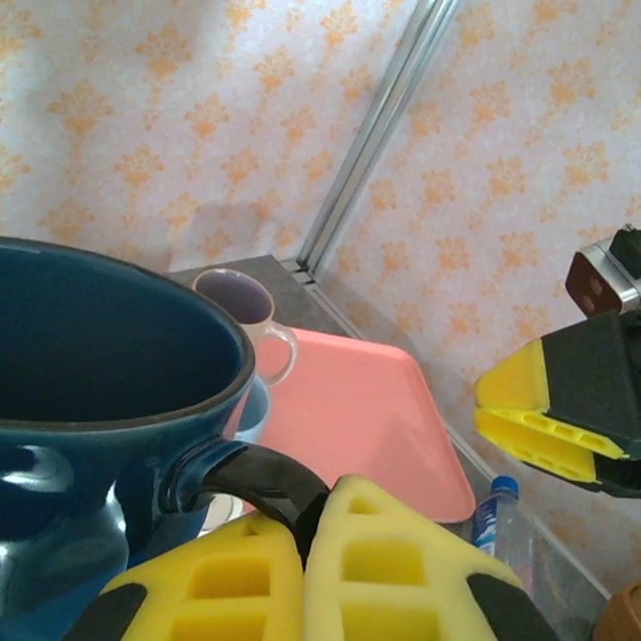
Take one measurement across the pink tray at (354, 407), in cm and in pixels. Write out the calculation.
Physical size: about 24.0 cm
Edge pixels: (273, 387), (452, 446)
Size in pixels = sqrt((452 - 273)^2 + (446 - 387)^2) = 188 px
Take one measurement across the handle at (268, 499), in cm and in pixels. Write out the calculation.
Physical size: about 2.5 cm
Edge pixels: (179, 464), (318, 520)
Size in pixels = sqrt((318 - 179)^2 + (520 - 464)^2) = 150 px
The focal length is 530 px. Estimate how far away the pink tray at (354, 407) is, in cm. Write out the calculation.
Distance = focal length * physical size / size in pixels = 530 * 24.0 / 188 = 67.7 cm
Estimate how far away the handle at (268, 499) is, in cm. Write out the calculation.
Distance = focal length * physical size / size in pixels = 530 * 2.5 / 150 = 8.8 cm
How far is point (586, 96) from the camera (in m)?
0.58
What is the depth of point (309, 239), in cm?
88.1
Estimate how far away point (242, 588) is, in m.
0.07
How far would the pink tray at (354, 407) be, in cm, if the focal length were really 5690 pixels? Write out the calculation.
Distance = focal length * physical size / size in pixels = 5690 * 24.0 / 188 = 726.4 cm
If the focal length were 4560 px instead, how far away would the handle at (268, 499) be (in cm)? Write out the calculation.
Distance = focal length * physical size / size in pixels = 4560 * 2.5 / 150 = 76.0 cm
